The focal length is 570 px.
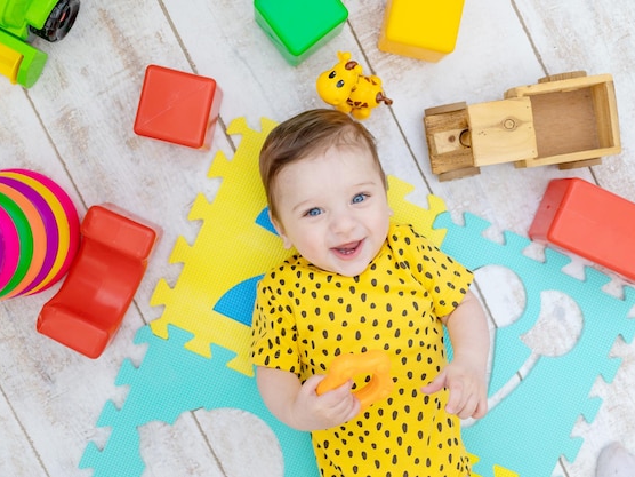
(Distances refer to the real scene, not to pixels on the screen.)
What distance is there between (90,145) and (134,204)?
0.13 metres

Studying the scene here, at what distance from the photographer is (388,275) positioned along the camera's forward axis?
0.88m

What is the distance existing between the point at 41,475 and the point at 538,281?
0.96 metres

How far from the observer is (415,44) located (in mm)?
916

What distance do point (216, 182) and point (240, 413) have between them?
1.36 ft

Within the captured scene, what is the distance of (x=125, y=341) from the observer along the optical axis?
1013 mm

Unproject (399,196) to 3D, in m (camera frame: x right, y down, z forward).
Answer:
(0.14, -0.07, 1.01)

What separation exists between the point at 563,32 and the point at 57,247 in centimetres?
94

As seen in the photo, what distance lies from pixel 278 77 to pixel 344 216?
0.34 metres

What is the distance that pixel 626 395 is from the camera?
102 centimetres

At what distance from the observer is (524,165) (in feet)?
3.07

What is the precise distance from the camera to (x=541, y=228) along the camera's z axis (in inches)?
38.4

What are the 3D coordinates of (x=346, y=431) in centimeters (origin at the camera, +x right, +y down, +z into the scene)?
(5, 30, 89)

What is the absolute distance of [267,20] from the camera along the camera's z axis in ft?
2.94

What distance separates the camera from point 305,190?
2.59ft

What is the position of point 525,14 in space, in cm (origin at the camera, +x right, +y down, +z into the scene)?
(37, -39, 100)

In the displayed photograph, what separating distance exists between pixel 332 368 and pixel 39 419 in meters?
0.64

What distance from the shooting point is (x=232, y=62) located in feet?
3.26
